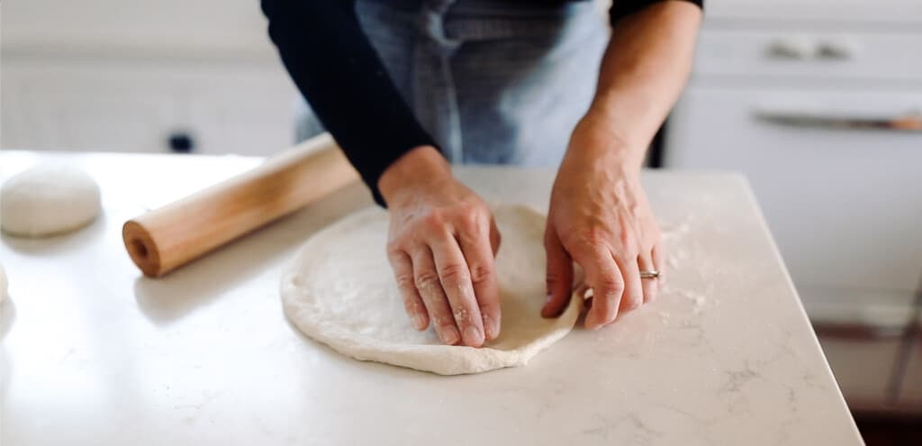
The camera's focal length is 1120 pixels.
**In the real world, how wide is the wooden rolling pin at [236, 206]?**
Approx. 0.052 m

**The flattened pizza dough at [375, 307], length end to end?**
Approx. 0.257 m

